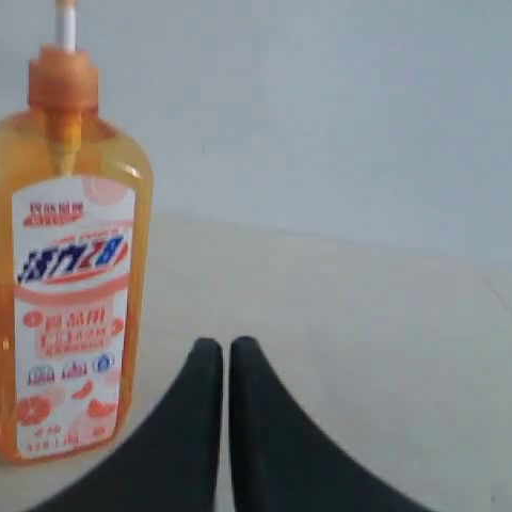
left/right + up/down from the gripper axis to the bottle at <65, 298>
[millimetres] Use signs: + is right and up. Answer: [-92, -64]
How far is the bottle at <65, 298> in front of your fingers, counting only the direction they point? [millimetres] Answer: 164
